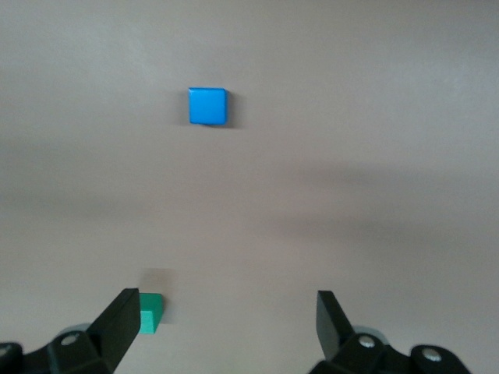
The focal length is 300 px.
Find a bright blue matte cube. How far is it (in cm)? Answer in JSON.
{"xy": [207, 101], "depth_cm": 42.3}
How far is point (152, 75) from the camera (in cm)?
45.5
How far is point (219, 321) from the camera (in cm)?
57.8
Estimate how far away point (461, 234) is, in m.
0.521
